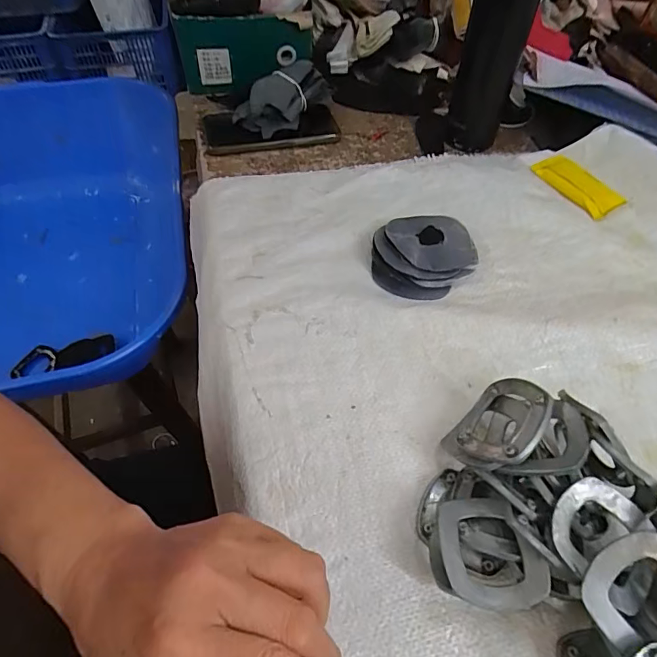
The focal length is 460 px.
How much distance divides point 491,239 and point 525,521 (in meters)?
0.293

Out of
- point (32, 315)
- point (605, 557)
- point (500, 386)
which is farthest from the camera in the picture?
point (32, 315)

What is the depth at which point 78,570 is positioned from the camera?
21.6 centimetres

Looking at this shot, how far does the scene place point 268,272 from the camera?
0.424 metres

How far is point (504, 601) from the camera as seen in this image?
0.843 feet

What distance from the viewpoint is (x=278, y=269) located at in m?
0.429

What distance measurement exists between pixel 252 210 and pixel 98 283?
433mm

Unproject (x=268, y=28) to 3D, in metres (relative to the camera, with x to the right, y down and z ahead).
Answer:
(-0.074, -0.371, 0.548)

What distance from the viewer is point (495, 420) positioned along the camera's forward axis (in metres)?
0.330

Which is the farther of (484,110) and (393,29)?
(393,29)

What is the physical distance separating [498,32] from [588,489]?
1.540 feet

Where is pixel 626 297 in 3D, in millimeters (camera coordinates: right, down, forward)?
(275, -29, 424)

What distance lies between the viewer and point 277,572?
199mm

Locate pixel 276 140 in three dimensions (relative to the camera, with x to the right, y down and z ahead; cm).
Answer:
(-6.1, -22.5, 53.7)

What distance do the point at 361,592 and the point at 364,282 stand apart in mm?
250

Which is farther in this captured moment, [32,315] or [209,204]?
[32,315]

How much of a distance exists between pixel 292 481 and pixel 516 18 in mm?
510

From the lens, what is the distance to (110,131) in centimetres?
80.4

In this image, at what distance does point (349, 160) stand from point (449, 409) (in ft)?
1.079

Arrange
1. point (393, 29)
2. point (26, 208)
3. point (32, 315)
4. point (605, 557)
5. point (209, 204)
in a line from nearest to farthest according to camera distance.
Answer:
point (605, 557), point (209, 204), point (393, 29), point (32, 315), point (26, 208)

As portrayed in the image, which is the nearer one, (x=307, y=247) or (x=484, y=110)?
(x=307, y=247)

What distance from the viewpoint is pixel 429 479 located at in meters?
0.325

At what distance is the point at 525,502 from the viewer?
0.282 metres
